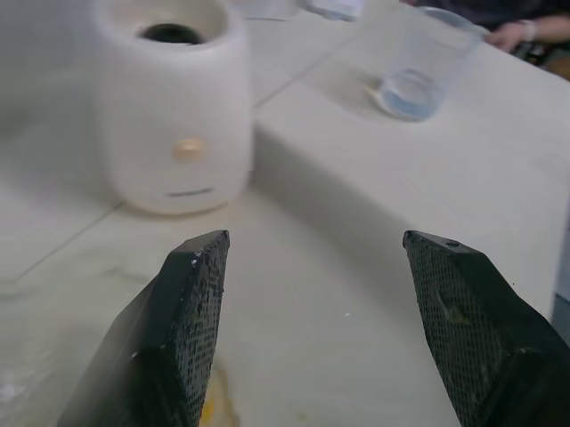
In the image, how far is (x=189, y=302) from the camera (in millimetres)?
65

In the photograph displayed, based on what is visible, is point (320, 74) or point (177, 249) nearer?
point (177, 249)

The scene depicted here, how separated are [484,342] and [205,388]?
0.185ft

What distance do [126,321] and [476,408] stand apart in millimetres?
66

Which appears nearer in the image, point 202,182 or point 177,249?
point 177,249

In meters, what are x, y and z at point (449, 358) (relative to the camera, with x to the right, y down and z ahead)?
(0.035, 0.031, 0.074)

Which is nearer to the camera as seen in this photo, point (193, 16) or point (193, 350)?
point (193, 350)

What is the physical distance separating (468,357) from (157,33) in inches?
10.98

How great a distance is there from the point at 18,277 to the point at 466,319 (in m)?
0.316

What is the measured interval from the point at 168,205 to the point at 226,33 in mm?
146

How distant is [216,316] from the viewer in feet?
0.286

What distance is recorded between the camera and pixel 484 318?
62 millimetres

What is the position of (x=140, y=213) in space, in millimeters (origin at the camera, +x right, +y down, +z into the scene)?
(-133, -1, 321)

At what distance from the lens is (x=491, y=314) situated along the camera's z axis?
0.061m

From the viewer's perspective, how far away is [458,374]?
0.071m

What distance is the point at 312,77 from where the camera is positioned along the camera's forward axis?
488mm

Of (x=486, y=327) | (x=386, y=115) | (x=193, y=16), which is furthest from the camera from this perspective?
(x=386, y=115)

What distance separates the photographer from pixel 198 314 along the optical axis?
6.9cm

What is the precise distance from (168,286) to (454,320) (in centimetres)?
5.8

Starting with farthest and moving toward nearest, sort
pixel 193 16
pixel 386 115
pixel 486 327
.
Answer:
pixel 386 115 > pixel 193 16 > pixel 486 327

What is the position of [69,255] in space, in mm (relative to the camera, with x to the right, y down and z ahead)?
(-178, 35, 287)

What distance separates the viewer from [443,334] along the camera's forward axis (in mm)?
77

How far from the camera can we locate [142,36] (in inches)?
9.93
